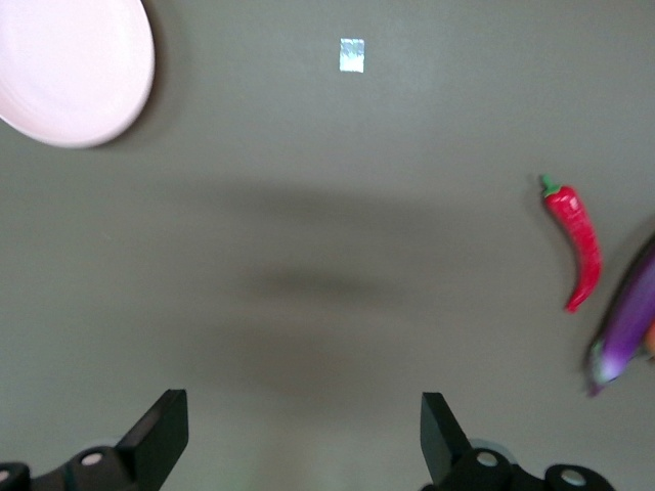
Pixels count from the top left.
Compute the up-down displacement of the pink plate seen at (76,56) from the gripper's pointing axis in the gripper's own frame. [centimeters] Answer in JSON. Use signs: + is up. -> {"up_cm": 24.0}
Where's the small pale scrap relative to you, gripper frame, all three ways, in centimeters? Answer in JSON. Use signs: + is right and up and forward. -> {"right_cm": 3.1, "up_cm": 23.8, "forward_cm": 26.1}
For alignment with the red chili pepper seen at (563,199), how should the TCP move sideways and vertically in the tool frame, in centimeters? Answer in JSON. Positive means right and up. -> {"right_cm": 25.8, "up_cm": 9.3}
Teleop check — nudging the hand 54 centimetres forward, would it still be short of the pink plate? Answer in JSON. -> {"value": false}
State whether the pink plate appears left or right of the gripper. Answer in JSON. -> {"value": "left"}
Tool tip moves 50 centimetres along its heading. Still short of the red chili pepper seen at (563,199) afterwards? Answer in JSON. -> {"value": false}
